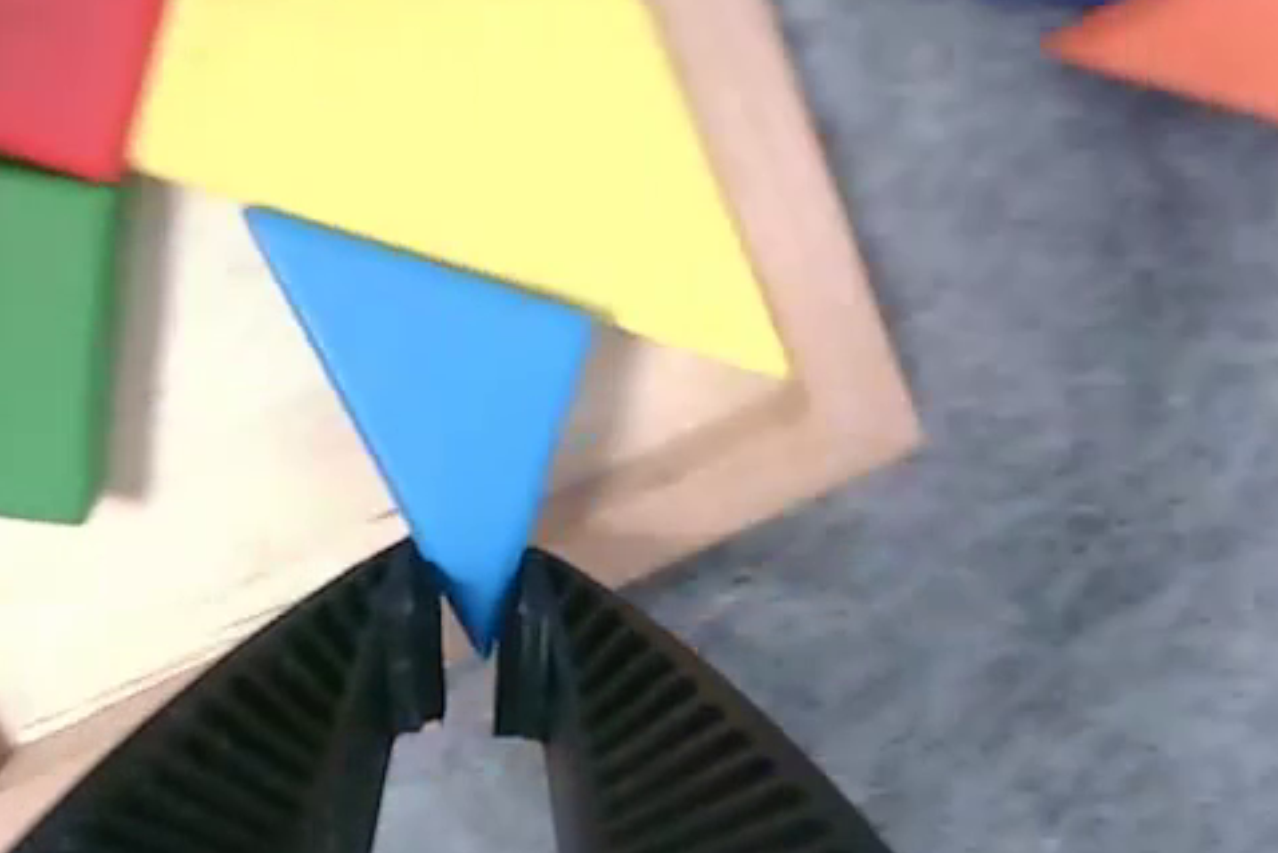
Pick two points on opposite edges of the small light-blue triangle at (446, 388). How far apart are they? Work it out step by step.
Physical size ≈ 2.7 cm
Opposite edges: (359, 435), (586, 315)
Size in the image = √((586 − 359)² + (435 − 315)²) = 257 px
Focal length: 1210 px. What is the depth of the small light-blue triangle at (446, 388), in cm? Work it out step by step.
Depth = focal length × physical size / size in the image = 1210 × 2.7 / 257 = 12.7 cm
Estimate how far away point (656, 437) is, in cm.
14.7
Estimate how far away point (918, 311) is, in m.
0.14
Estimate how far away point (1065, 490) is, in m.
0.16
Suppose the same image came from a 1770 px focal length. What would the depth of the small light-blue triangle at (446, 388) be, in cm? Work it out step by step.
Depth = focal length × physical size / size in the image = 1770 × 2.7 / 257 = 18.6 cm
